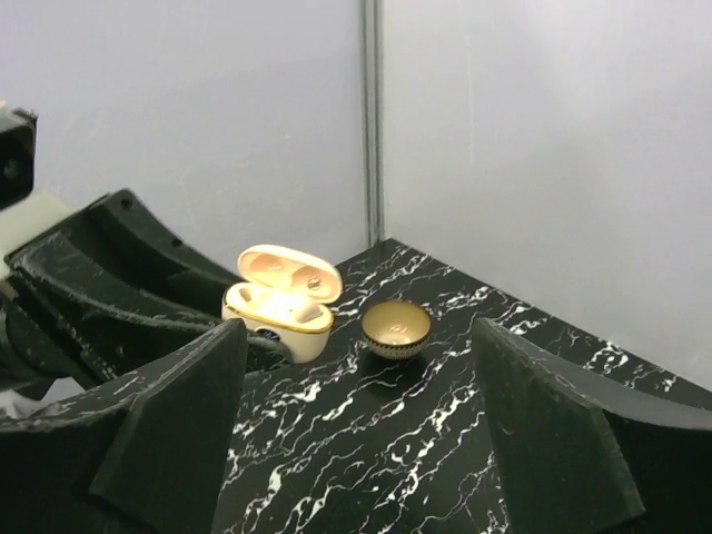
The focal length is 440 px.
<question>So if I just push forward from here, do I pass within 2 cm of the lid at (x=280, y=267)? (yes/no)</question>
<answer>No</answer>
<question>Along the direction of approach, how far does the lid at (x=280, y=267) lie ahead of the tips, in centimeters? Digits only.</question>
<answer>6.0</answer>
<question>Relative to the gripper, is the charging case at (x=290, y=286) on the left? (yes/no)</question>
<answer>Yes</answer>
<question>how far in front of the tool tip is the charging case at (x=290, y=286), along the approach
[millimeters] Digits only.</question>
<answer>56</answer>
